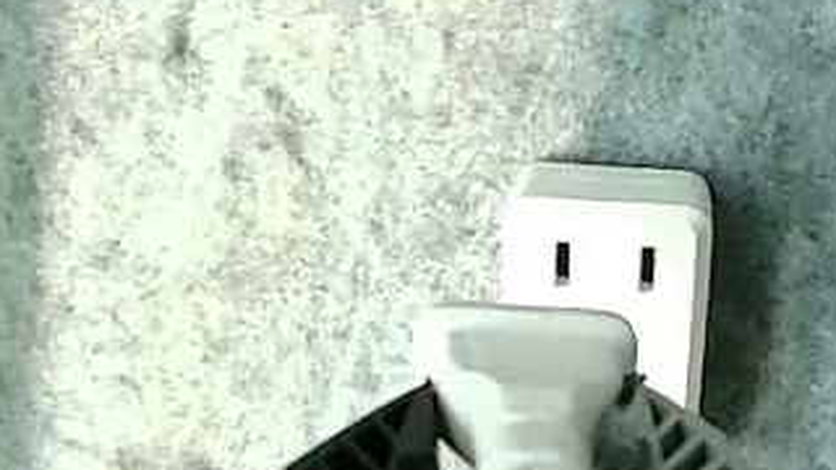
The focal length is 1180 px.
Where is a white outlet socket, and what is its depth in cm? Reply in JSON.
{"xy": [607, 251], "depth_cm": 16.7}
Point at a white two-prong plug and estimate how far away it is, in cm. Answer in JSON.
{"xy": [526, 377], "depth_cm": 13.0}
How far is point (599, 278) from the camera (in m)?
0.169
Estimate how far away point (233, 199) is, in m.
0.197
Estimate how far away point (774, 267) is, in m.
0.185
